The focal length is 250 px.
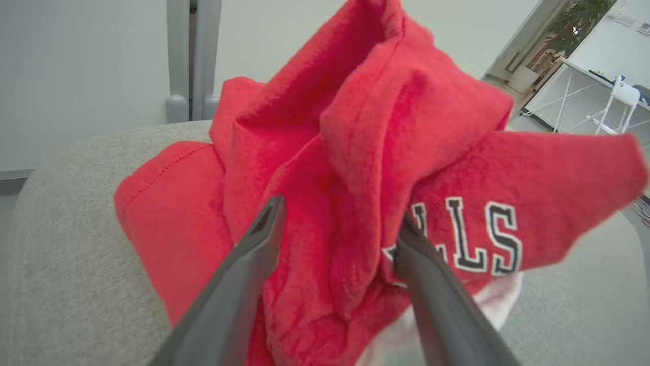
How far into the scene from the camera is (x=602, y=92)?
228.4 centimetres

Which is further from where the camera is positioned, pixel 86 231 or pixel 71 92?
pixel 71 92

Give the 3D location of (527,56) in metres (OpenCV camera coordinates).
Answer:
(2.744, -1.713, 3.270)

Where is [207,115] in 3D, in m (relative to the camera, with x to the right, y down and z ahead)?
(-0.244, -0.138, 0.509)

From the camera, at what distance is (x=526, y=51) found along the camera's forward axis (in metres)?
3.193

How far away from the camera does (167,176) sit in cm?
13.7

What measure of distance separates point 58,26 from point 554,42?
4416 mm

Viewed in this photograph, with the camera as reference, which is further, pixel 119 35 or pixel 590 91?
pixel 590 91

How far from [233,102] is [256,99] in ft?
0.208

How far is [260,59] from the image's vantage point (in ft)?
1.613

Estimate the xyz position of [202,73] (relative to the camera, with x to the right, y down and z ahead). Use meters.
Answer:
(-0.229, -0.203, 0.458)

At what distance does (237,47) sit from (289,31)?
0.341ft

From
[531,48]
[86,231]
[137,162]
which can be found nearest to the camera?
[86,231]

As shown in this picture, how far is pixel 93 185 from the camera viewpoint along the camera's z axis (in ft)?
0.578

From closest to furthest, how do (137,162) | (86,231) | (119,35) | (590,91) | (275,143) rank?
(275,143) → (86,231) → (137,162) → (119,35) → (590,91)

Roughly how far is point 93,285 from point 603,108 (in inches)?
144.27

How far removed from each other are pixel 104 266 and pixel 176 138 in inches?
4.97

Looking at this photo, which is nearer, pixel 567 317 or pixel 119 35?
pixel 567 317

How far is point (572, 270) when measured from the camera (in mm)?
269

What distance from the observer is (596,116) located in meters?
2.341

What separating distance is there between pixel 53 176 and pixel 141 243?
137 millimetres

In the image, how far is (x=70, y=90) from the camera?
1.221 ft

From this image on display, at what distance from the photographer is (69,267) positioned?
0.455ft
